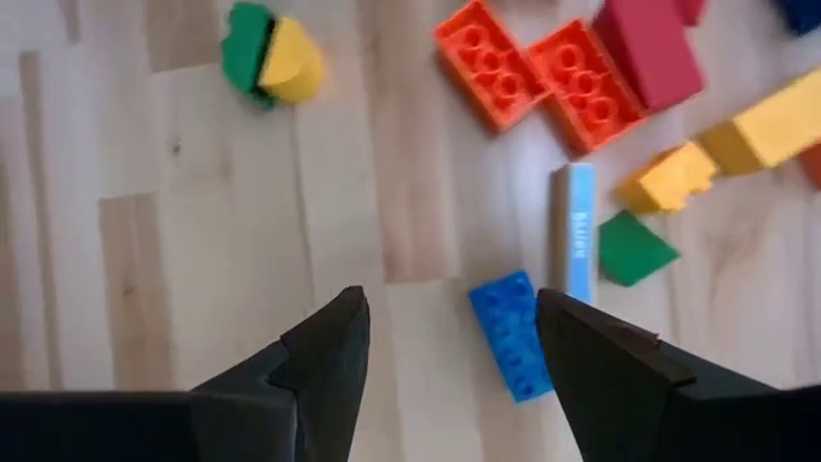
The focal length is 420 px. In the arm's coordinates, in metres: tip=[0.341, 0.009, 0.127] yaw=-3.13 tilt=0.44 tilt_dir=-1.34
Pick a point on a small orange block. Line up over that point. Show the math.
Small orange block: at (491, 69)
Going straight down, the gripper lands at: (459, 282)
Gap right in the picture ≈ 0.017 m
Gap up in the picture ≈ 0.116 m
Picture right, in the arm's axes = (cos(yaw), sin(yaw)) = (cos(-3.13), sin(-3.13)) = (-1.000, -0.012)
Picture up, in the arm's axes = (-sin(yaw), cos(yaw)) = (0.012, -1.000)
Move = gap right * picture right + gap up * picture up = 0.017 * (-1.000, -0.012) + 0.116 * (0.012, -1.000) = (-0.016, -0.116) m
Goal = tip + move = (0.341, 0.009) + (-0.016, -0.116) = (0.325, -0.107) m
Length of the move = sqrt((-0.016)^2 + (-0.116)^2) = 0.117 m
Lined up to begin with (within 0.02 m)? 0.117 >= 0.02, so no
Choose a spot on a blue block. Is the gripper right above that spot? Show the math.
Blue block: at (503, 300)
Going straight down, the gripper lands at: (459, 282)
Gap right in the picture ≈ 0.023 m
Gap up in the picture ≈ -0.008 m
Picture right, in the arm's axes = (cos(yaw), sin(yaw)) = (cos(-3.13), sin(-3.13)) = (-1.000, -0.012)
Picture up, in the arm's axes = (-sin(yaw), cos(yaw)) = (0.012, -1.000)
Move = gap right * picture right + gap up * picture up = 0.023 * (-1.000, -0.012) + (-0.008) * (0.012, -1.000) = (-0.023, 0.008) m
Goal = tip + move = (0.341, 0.009) + (-0.023, 0.008) = (0.318, 0.017) m
Length of the move = sqrt((-0.023)^2 + 0.008^2) = 0.024 m
Lined up (within 0.02 m)? 0.024 >= 0.02, so no
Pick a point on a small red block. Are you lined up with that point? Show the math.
Small red block: at (636, 25)
Going straight down, the gripper lands at: (459, 282)
Gap right in the picture ≈ 0.089 m
Gap up in the picture ≈ 0.130 m
Picture right, in the arm's axes = (cos(yaw), sin(yaw)) = (cos(-3.13), sin(-3.13)) = (-1.000, -0.012)
Picture up, in the arm's axes = (-sin(yaw), cos(yaw)) = (0.012, -1.000)
Move = gap right * picture right + gap up * picture up = 0.089 * (-1.000, -0.012) + 0.130 * (0.012, -1.000) = (-0.087, -0.131) m
Goal = tip + move = (0.341, 0.009) + (-0.087, -0.131) = (0.254, -0.122) m
Length of the move = sqrt((-0.087)^2 + (-0.131)^2) = 0.157 m
Lined up (within 0.02 m)? 0.157 >= 0.02, so no
